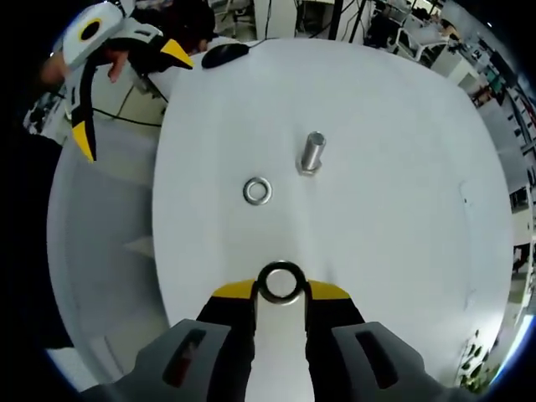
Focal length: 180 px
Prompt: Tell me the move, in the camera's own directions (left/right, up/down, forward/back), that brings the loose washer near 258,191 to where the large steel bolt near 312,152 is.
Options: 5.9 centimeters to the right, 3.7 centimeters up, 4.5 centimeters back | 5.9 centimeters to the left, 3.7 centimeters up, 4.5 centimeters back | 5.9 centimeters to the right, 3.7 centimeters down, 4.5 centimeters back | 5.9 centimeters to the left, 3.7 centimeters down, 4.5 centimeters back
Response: 5.9 centimeters to the right, 3.7 centimeters up, 4.5 centimeters back

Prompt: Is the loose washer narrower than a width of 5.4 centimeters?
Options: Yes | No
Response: Yes

